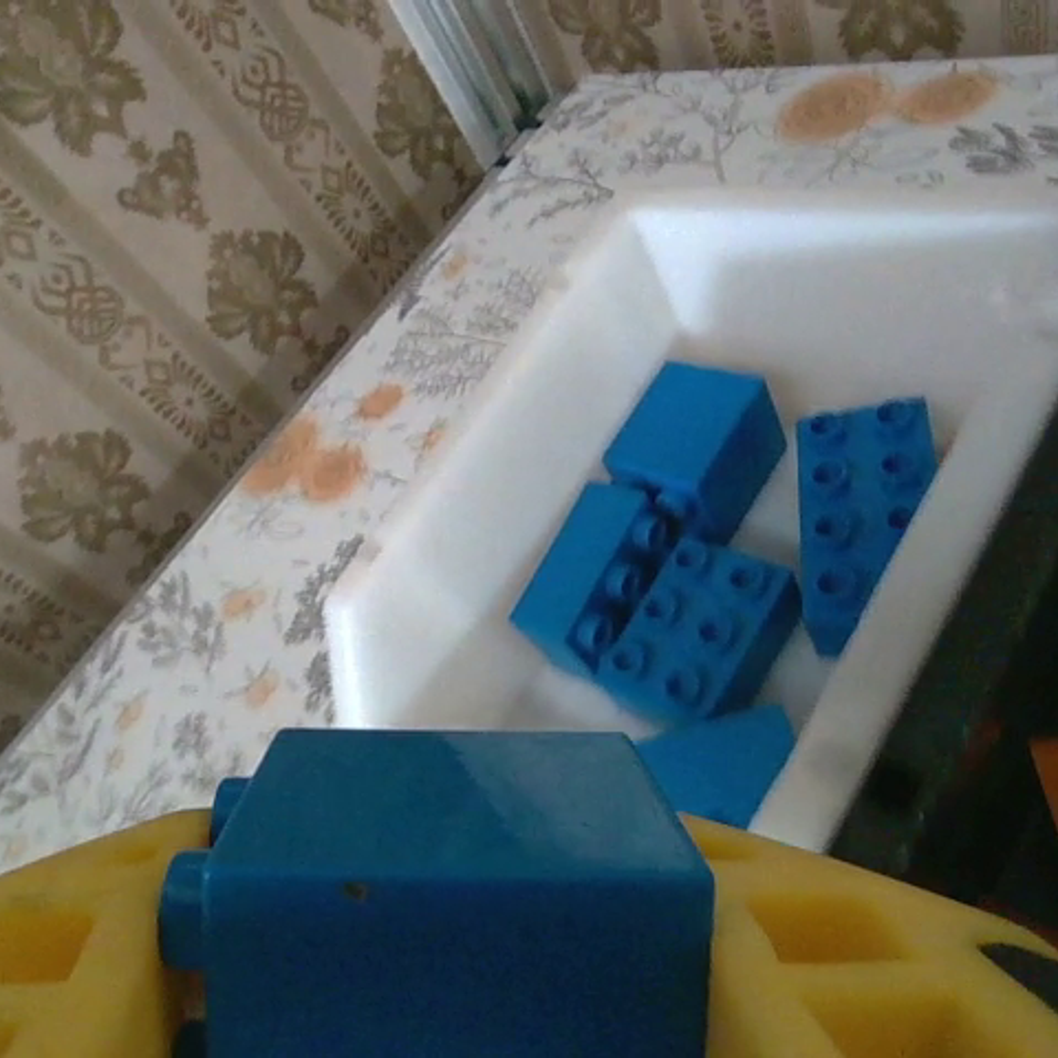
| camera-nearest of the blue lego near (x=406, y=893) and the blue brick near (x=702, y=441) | blue lego |
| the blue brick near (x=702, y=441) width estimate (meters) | 0.043 |
